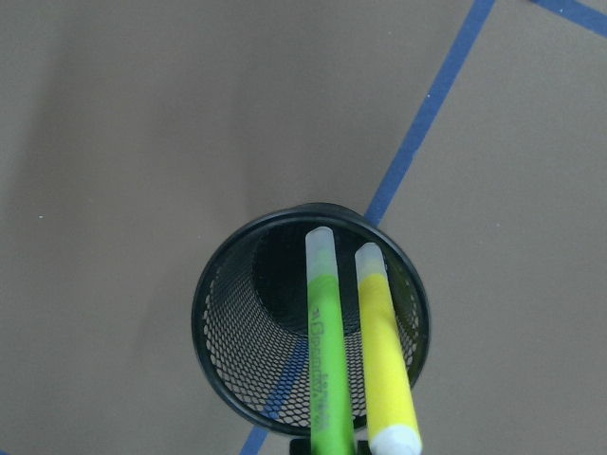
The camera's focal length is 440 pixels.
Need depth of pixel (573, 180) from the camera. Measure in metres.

0.242 m

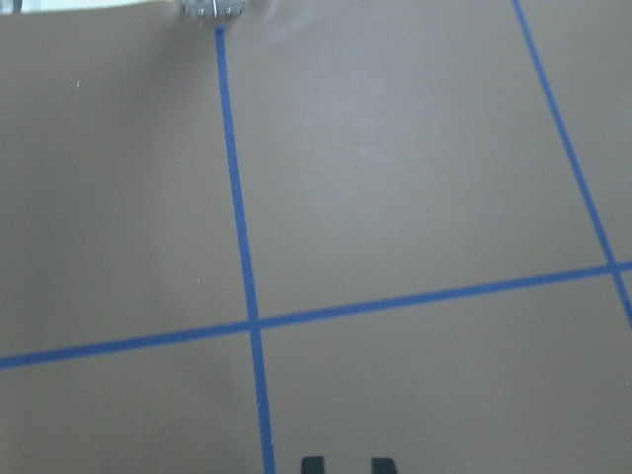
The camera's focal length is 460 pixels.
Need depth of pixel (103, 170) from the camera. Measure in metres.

0.460 m

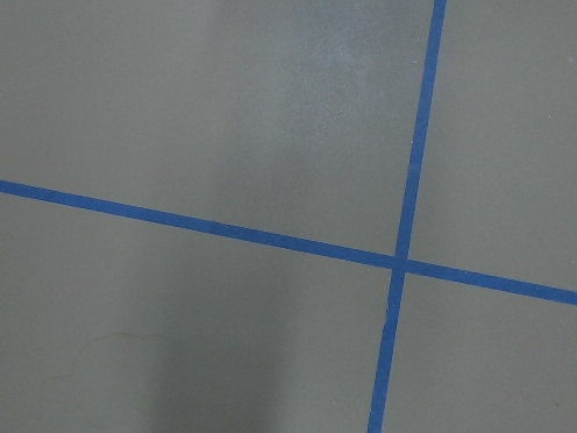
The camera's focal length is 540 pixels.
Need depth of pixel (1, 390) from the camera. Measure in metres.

0.407 m

